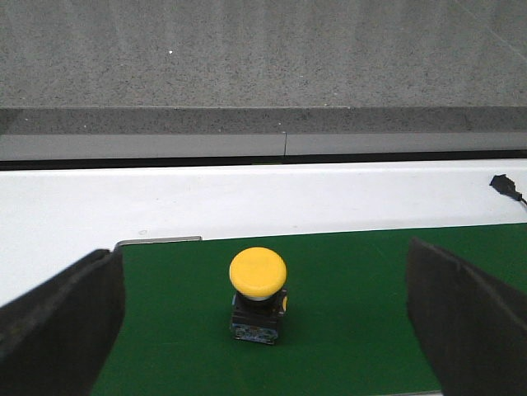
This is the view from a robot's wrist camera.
Would the yellow button located at x=257, y=271 make it through a 0.077 m-wide passage? Yes or no?
=> yes
